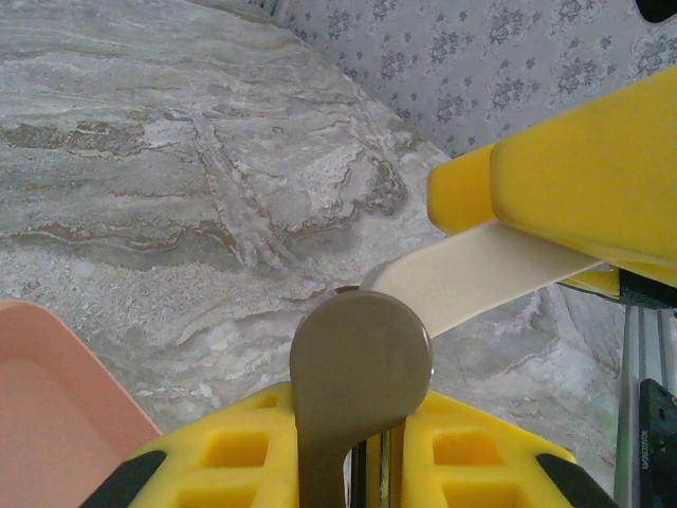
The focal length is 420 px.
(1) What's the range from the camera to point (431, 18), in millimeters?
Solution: Point (431, 18) sits about 584 millimeters away.
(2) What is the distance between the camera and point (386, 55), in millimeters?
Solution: About 638 millimeters from the camera.
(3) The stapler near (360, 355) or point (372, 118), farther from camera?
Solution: Point (372, 118) is the more distant one.
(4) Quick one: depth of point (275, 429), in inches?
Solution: Roughly 2.7 inches from the viewpoint.
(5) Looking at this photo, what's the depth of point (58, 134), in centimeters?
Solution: Approximately 30.9 centimeters.
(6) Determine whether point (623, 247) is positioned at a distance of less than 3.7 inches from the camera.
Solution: yep
